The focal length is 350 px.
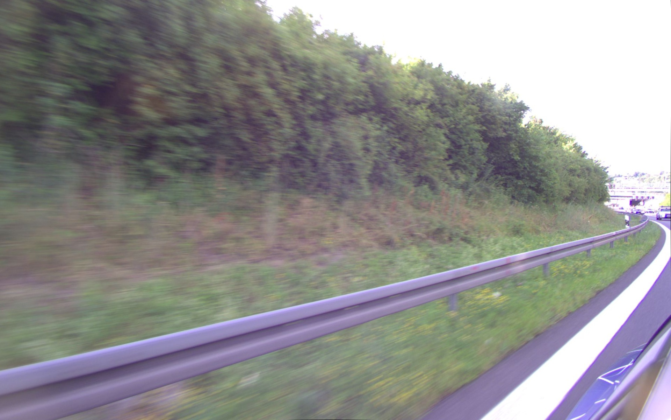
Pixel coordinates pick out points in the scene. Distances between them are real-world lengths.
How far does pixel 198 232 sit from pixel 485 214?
11.8m

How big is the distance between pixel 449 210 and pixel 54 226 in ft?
33.5

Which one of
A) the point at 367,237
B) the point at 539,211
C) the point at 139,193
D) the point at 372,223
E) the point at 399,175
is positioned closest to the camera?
the point at 139,193

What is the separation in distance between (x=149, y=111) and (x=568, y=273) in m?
8.90

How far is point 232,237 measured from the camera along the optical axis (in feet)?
19.9

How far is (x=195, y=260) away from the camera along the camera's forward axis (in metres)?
5.36

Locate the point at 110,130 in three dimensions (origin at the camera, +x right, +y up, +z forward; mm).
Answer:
(-4069, 1341, 6399)

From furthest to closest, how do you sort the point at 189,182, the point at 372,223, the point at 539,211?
the point at 539,211
the point at 372,223
the point at 189,182

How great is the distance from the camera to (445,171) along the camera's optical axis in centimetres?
1392

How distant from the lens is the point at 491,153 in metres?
17.7

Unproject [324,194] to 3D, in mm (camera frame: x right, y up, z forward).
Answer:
(-186, 309, 9244)

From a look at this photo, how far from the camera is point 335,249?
23.3 ft

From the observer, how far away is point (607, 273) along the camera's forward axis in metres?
7.67

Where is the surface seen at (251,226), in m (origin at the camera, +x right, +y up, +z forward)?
(-1.47, -0.36, 6.40)

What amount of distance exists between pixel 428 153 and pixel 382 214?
177 inches

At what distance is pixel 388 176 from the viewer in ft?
38.5

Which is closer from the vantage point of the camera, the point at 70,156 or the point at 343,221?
the point at 70,156

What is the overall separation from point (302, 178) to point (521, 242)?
834 centimetres

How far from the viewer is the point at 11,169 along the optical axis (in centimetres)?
522

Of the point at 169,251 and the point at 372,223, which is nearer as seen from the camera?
the point at 169,251

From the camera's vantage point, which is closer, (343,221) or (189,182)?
(189,182)

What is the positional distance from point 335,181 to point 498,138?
1210 cm

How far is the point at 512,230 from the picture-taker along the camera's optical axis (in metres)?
13.5
